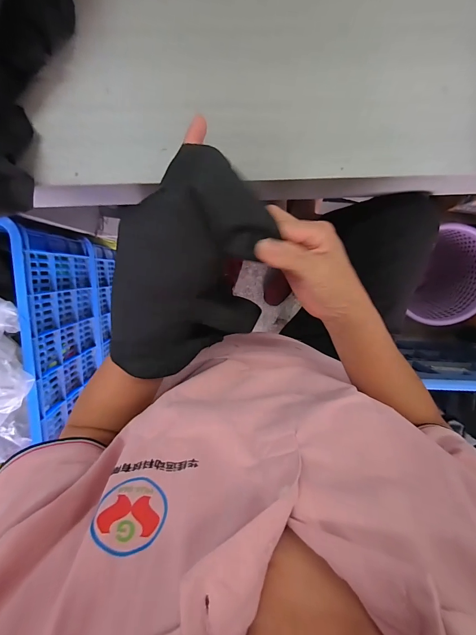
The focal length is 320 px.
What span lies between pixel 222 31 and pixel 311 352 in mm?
438

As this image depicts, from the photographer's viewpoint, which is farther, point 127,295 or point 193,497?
point 127,295

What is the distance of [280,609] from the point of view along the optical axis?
0.528 ft

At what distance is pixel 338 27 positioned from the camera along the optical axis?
1.342 ft

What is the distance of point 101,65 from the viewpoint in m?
0.388

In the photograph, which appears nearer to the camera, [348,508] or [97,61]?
[348,508]

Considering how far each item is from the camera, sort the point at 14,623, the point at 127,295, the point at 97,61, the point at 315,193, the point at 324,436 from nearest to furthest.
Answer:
the point at 14,623, the point at 324,436, the point at 127,295, the point at 97,61, the point at 315,193

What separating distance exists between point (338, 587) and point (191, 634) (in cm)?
8.0

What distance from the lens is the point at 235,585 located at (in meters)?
0.151

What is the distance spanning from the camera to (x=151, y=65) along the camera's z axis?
40.7 cm

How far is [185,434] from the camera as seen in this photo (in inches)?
10.47

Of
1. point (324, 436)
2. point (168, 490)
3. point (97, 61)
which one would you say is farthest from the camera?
point (97, 61)

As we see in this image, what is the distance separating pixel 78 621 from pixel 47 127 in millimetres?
478

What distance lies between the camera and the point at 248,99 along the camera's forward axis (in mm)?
461

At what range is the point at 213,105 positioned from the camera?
0.456 metres

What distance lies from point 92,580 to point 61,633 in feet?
0.074

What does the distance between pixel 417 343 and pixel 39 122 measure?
4.086ft

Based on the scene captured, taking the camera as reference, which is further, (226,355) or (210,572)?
(226,355)

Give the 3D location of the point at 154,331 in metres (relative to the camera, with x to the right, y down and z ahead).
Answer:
(-0.083, 0.014, 0.319)

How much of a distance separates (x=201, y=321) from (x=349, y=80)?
0.391 meters

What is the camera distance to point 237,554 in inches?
6.25

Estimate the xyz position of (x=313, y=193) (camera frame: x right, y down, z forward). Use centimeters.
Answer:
(12.2, -20.1, 52.3)

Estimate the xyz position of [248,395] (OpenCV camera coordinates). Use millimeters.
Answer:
(11, 82, 338)
